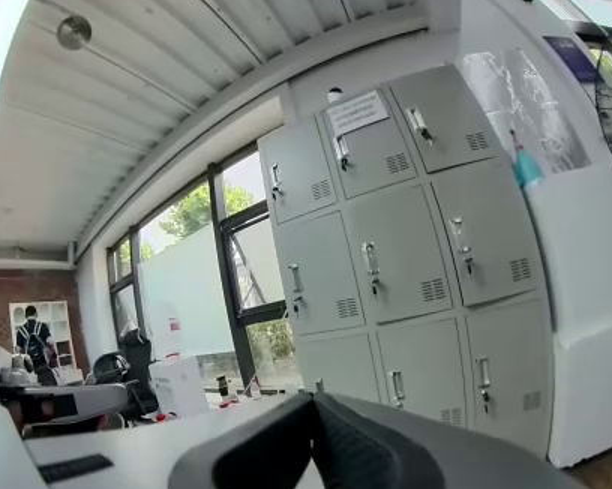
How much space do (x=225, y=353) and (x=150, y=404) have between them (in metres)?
0.859

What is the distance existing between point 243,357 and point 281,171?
152.6 centimetres

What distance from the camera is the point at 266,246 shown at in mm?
1916

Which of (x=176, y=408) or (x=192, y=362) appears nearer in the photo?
(x=176, y=408)

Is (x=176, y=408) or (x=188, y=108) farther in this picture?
(x=188, y=108)

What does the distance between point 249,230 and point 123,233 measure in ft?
7.780

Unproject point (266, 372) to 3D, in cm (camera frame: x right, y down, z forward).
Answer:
(-35.1, 108.8, 172.9)

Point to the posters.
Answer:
[513,87]

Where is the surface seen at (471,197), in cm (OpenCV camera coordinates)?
(52.4, -16.8, 63.4)

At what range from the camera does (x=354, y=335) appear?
723 mm

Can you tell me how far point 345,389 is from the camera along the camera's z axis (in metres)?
0.702

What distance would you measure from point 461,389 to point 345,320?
1.504 ft

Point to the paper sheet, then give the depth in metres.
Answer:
(354, 117), 0.849 metres

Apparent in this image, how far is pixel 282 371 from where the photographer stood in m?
1.678

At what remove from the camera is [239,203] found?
81.38 inches

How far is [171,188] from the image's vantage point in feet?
7.753

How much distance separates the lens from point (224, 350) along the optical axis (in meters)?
1.927

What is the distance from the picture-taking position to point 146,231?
2.776 metres
